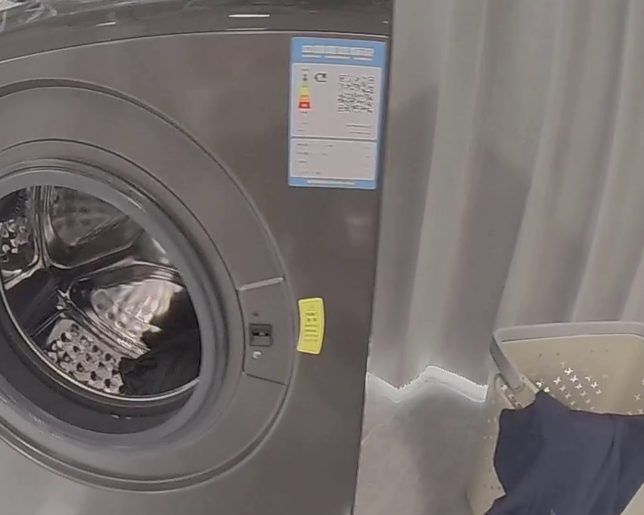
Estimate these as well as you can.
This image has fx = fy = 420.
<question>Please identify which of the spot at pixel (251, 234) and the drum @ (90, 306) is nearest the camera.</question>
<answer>The spot at pixel (251, 234) and the drum @ (90, 306) differ in depth, and the closer of them is the spot at pixel (251, 234).</answer>
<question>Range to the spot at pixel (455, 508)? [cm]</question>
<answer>The picture puts the spot at pixel (455, 508) at a depth of 67.5 cm.</answer>
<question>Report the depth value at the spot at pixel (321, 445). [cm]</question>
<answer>The spot at pixel (321, 445) is at a depth of 40.8 cm.</answer>
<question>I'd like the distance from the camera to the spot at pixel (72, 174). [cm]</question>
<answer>In camera coordinates, the spot at pixel (72, 174) has a depth of 32.6 cm.</answer>
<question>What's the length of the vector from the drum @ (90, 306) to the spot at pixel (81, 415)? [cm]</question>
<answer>Between the drum @ (90, 306) and the spot at pixel (81, 415), the distance is 30.8 cm.</answer>
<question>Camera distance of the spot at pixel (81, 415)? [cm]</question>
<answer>From the viewpoint of this photo, the spot at pixel (81, 415) is 45.1 cm away.</answer>
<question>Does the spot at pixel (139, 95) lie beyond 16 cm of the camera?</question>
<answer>Yep.</answer>
